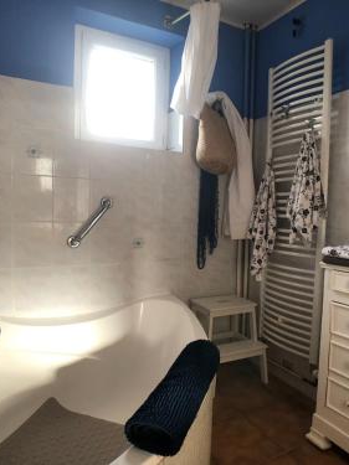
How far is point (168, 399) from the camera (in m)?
0.769
